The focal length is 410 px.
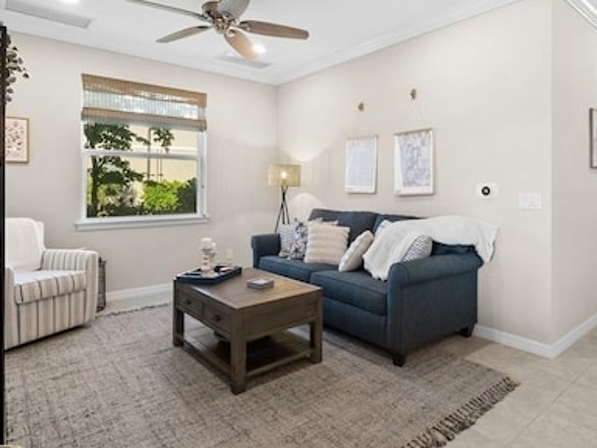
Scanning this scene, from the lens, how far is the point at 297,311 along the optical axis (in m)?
2.79

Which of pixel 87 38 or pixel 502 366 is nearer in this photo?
pixel 502 366

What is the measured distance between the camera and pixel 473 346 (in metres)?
3.10

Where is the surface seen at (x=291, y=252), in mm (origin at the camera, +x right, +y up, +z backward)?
(-39, -272, -4213)

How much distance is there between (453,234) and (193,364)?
83.5 inches

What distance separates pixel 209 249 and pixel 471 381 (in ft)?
6.64

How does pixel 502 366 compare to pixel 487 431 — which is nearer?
pixel 487 431

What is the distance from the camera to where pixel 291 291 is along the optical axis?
111 inches

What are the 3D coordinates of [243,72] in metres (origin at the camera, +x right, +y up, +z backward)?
(-0.68, 1.97, -5.34)

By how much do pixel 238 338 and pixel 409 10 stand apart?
291cm

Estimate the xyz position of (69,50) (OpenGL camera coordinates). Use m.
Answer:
(-2.24, 1.74, -4.33)

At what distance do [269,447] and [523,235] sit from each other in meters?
2.22

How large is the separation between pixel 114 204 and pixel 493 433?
4.20 m

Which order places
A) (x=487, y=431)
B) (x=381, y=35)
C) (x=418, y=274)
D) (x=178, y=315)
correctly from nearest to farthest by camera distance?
(x=487, y=431), (x=418, y=274), (x=178, y=315), (x=381, y=35)

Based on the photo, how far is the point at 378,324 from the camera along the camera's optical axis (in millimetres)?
2854

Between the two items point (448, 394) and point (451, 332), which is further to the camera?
point (451, 332)

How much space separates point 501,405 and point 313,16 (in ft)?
10.9

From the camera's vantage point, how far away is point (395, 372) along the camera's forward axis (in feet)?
8.89

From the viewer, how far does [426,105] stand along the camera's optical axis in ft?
11.8

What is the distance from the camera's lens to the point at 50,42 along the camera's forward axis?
423 cm

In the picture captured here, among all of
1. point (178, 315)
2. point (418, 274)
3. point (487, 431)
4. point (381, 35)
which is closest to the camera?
point (487, 431)

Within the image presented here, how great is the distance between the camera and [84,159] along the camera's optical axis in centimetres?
454

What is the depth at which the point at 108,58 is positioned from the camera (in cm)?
453
